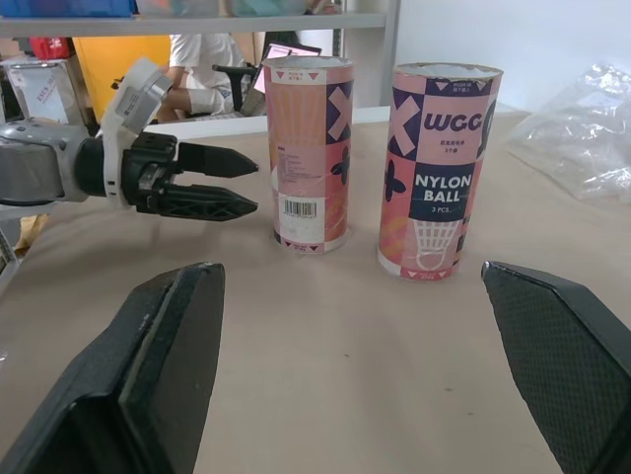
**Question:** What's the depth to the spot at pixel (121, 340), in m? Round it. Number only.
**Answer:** 0.06

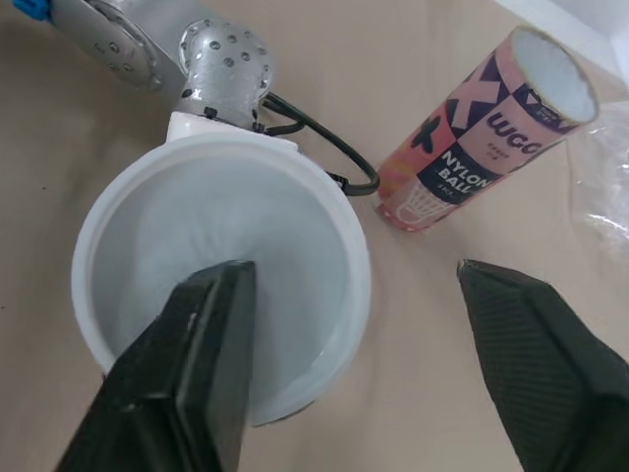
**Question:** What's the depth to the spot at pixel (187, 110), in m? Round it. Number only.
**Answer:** 0.20

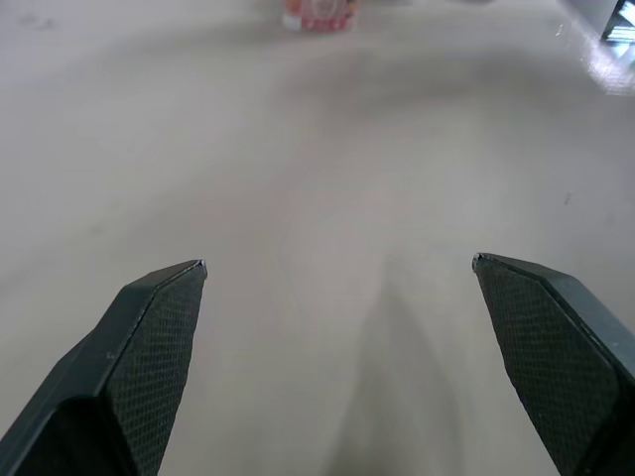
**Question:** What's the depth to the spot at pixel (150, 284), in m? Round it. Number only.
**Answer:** 0.08

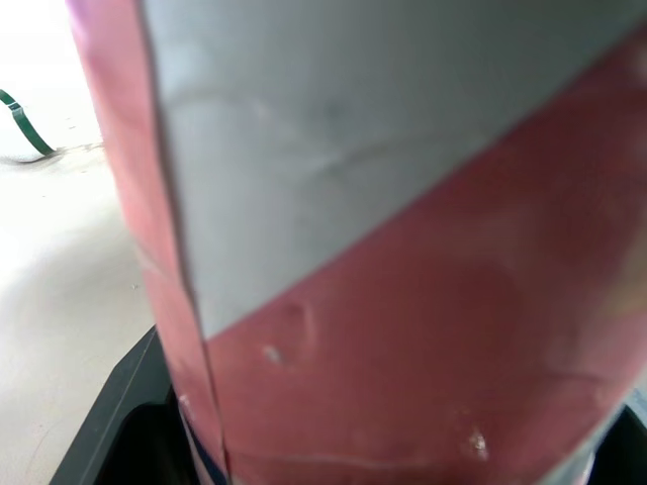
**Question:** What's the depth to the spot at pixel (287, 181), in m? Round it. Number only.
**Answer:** 0.05

